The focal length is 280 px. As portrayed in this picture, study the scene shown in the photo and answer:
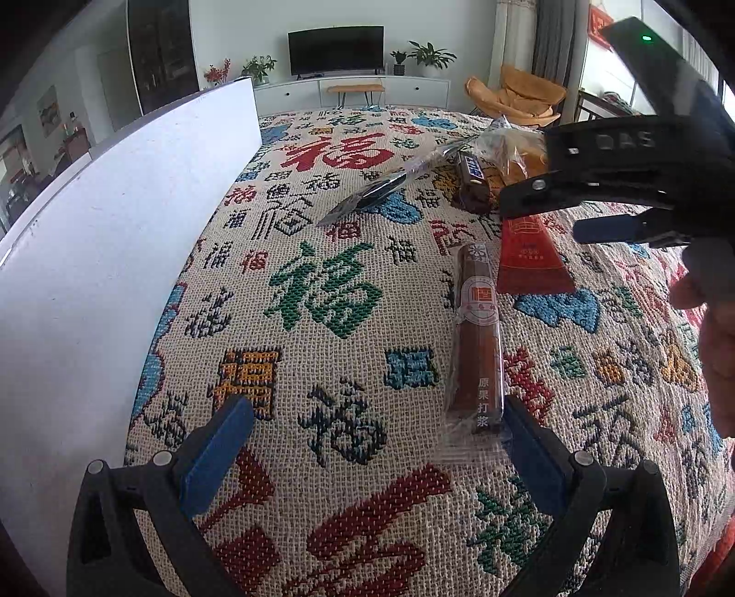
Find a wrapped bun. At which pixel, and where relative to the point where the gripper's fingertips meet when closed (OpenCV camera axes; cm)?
(515, 151), offset (12.9, -18.3, 6.9)

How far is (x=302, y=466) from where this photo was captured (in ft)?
0.316

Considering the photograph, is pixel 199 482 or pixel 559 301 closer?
pixel 199 482

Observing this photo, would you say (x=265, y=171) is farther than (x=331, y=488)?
Yes

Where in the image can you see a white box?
(105, 238)

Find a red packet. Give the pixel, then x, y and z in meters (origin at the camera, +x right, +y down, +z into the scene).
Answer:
[528,256], at (0.086, -0.032, 0.136)

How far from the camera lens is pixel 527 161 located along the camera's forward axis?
201 millimetres

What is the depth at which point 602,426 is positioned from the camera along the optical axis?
9.9 cm

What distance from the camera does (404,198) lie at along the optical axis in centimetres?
20.9

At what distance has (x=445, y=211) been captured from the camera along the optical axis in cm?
20.0

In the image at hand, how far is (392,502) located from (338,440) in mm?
32

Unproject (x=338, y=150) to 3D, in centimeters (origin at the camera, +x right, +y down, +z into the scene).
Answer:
(-3.7, -18.3, 27.4)

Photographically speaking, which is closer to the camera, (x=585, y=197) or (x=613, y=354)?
(x=585, y=197)

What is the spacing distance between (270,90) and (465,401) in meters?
2.911

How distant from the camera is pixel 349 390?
0.117 metres

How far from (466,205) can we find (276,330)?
165 mm

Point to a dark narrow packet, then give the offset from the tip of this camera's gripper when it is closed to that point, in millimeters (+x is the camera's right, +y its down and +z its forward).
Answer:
[377, 190], offset (4, -117, 42)

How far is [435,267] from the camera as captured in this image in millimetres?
162

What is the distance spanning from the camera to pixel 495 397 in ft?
0.323

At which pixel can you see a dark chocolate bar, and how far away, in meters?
(472, 181), 0.194 meters

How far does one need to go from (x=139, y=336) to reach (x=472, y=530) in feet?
0.598

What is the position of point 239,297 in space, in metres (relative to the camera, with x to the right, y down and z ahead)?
(-0.074, -0.010, 0.148)
